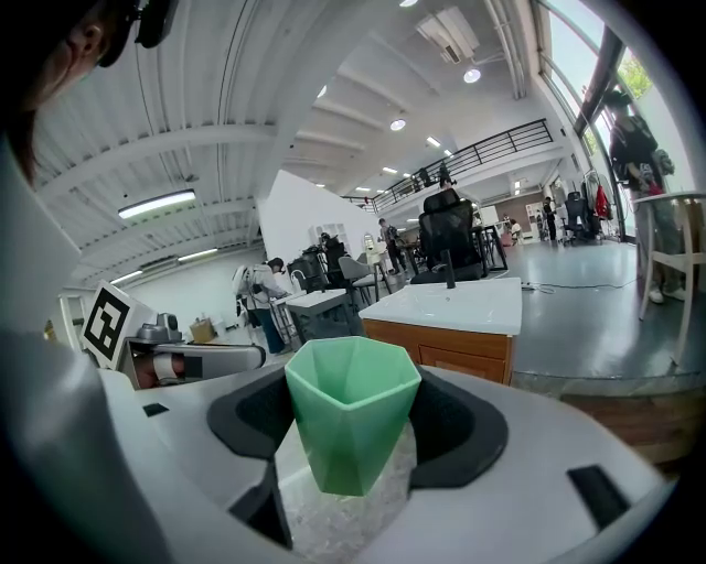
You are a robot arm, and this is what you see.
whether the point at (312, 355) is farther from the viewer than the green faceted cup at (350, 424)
Yes.

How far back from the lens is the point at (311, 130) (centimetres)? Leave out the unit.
452

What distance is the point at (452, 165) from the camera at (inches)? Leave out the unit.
176

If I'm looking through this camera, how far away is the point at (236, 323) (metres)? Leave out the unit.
4.92

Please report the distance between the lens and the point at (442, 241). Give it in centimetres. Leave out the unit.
137

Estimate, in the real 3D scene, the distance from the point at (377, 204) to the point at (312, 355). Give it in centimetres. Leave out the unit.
820

